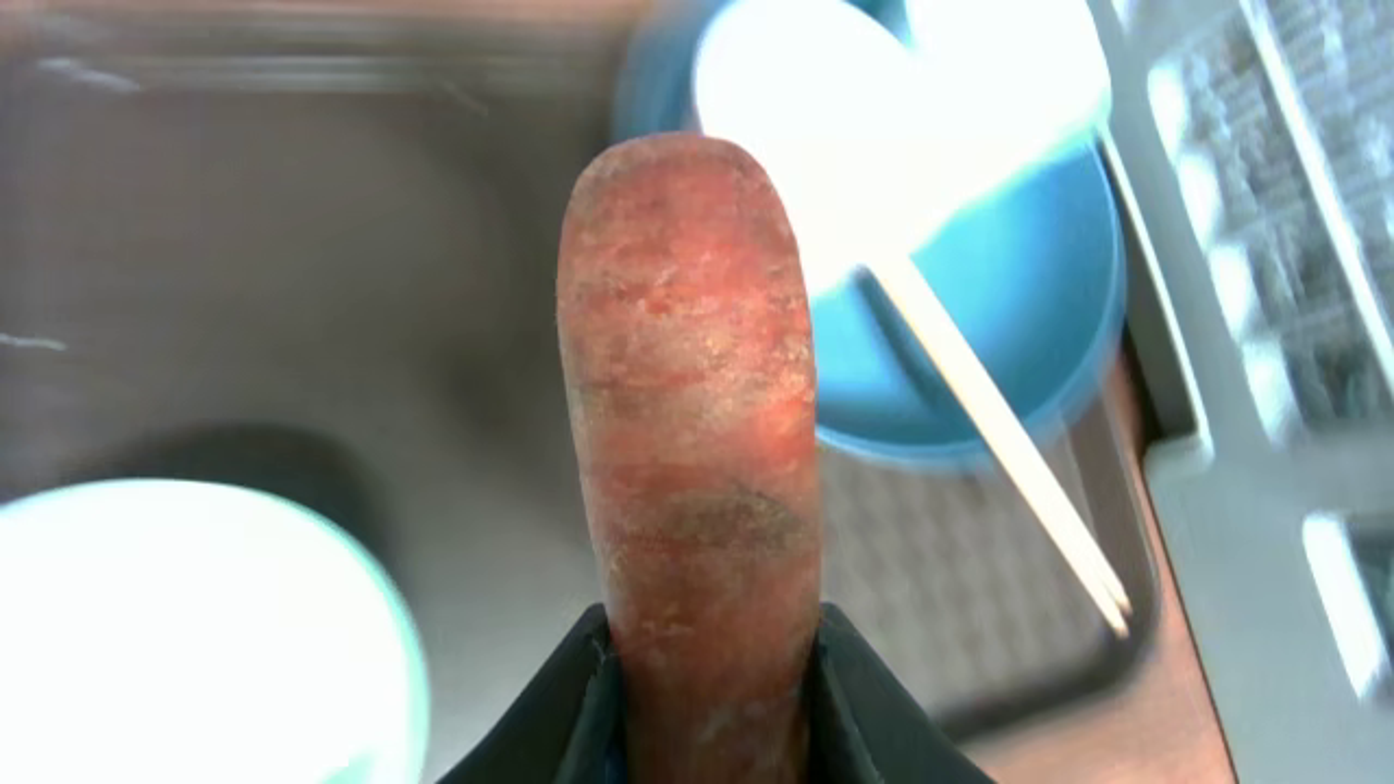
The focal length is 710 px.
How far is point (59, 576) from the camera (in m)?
0.185
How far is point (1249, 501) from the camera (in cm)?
28.0
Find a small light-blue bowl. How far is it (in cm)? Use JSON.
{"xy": [1018, 264], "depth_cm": 30.4}
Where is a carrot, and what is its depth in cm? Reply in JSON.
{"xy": [680, 279], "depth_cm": 7.1}
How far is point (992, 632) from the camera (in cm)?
28.0
